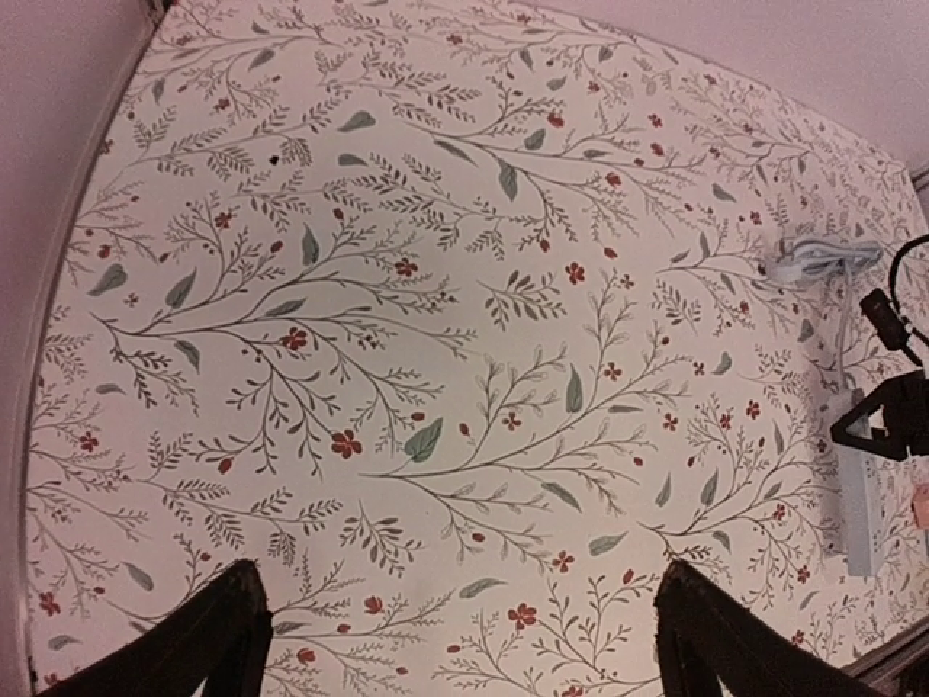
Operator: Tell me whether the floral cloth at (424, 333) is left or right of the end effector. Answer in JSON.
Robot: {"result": "left"}
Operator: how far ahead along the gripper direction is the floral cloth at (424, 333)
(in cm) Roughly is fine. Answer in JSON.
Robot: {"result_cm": 24}
